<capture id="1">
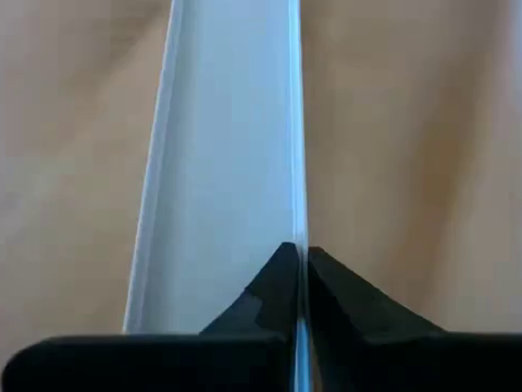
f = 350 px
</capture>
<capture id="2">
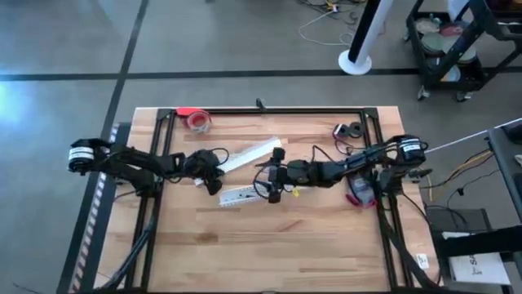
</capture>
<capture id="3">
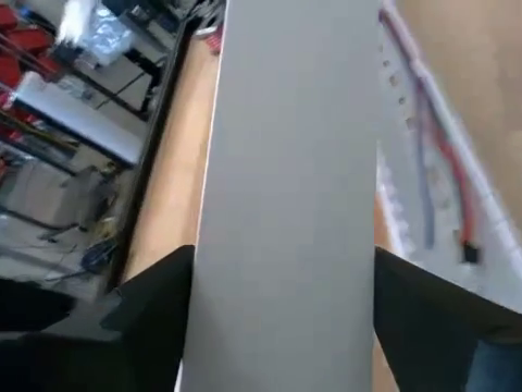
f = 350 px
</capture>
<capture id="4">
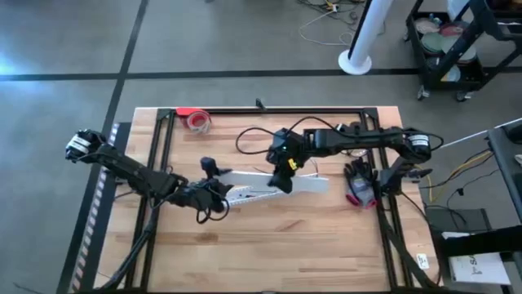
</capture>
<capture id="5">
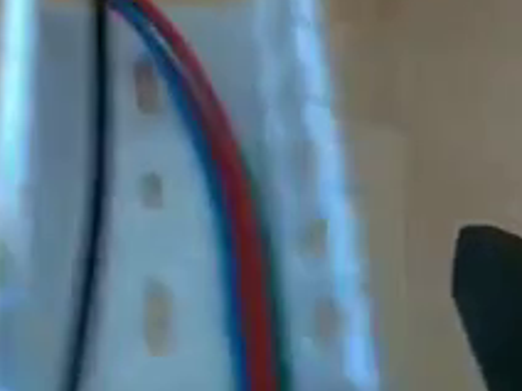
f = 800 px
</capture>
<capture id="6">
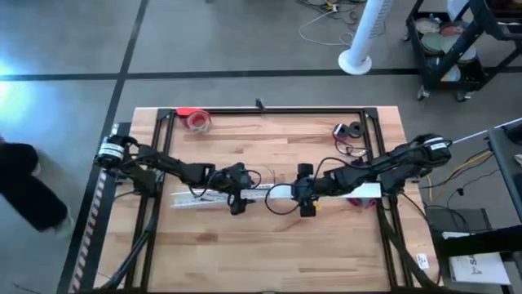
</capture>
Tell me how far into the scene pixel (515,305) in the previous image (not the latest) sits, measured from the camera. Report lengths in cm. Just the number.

9.9

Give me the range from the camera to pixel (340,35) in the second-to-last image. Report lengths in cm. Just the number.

20.1

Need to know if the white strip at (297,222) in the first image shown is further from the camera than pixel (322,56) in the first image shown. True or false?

False

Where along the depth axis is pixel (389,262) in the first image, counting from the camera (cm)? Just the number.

14.3

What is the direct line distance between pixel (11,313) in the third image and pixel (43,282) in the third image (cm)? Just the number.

55.4

